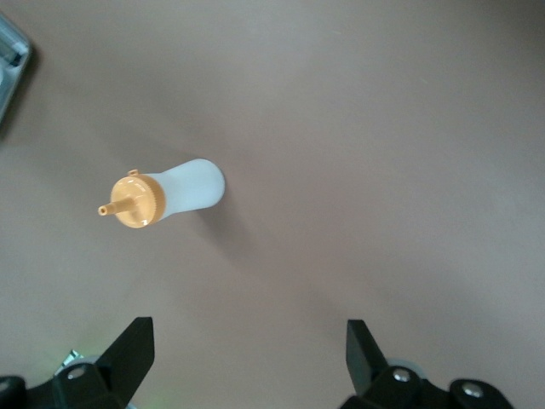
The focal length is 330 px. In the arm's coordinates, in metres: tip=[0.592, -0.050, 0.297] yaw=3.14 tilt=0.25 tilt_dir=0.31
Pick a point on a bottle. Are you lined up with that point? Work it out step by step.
Bottle: pixel (174, 197)
Spot straight below the gripper: (315, 208)
Gap right in the picture: about -0.140 m
Gap up in the picture: about 0.033 m
Picture right, in the arm's axes = (cos(yaw), sin(yaw)) = (cos(3.14), sin(3.14)) = (-1.000, 0.002)
Picture up, in the arm's axes = (-sin(yaw), cos(yaw)) = (-0.002, -1.000)
Move = gap right * picture right + gap up * picture up = -0.140 * (-1.000, 0.002) + 0.033 * (-0.002, -1.000) = (0.140, -0.033) m
Goal = tip + move = (0.592, -0.050) + (0.140, -0.033) = (0.732, -0.083) m
Distance to move = sqrt(0.140^2 + (-0.033)^2) = 0.144 m
Lined up (within 0.02 m)? 0.144 >= 0.02, so no
